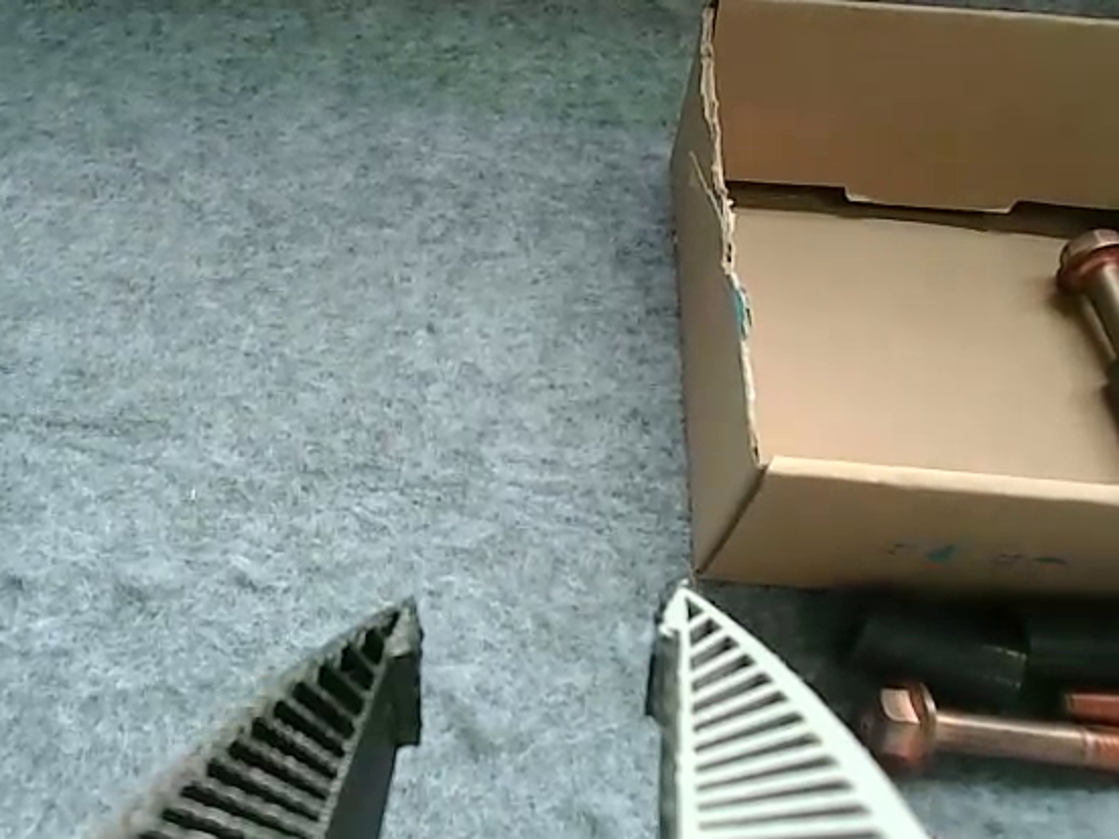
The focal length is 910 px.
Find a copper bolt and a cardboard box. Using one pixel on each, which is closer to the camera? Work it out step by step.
Copper bolt: pixel (902, 730), depth ≈ 18.7 cm
Cardboard box: pixel (888, 167), depth ≈ 27.0 cm
Depths: 18.7 < 27.0
Closer to the camera: copper bolt
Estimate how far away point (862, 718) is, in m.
0.201
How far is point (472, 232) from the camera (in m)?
0.274
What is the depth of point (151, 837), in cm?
8.7
